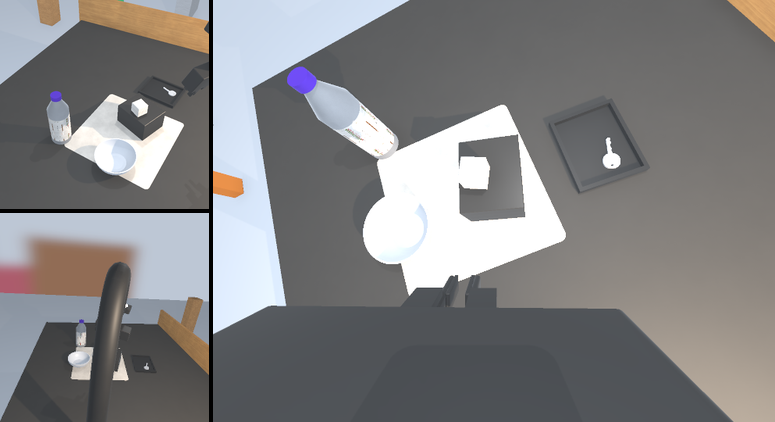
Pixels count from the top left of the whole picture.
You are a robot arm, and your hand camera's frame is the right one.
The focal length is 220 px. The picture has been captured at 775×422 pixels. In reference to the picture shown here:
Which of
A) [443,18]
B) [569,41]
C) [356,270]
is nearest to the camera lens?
[356,270]

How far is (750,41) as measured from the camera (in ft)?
1.224

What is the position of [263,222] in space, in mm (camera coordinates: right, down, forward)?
(-1646, 86, 1550)

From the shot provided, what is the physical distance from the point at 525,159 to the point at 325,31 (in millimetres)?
2597

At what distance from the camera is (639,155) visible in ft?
1.149

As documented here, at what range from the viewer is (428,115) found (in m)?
0.449

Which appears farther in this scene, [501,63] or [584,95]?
[501,63]

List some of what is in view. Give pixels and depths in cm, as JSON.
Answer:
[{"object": "bottle", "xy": [344, 114], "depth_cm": 32.5}, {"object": "cube", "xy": [474, 172], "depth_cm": 28.9}, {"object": "tray", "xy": [591, 147], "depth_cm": 37.5}, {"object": "box", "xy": [499, 182], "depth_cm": 31.7}, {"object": "key", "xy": [610, 157], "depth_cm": 36.2}]

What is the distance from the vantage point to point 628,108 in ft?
1.254

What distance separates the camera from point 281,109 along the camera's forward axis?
524mm

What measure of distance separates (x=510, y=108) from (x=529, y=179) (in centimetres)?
15.1

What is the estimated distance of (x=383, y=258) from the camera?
0.358m

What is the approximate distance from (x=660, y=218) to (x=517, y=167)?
0.773 feet

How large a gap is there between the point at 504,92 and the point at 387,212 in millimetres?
325

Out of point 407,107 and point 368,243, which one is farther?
point 407,107

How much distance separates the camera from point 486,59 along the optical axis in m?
0.456

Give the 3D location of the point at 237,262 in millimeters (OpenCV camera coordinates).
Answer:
(-1785, 356, 1512)

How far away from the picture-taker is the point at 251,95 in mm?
1869
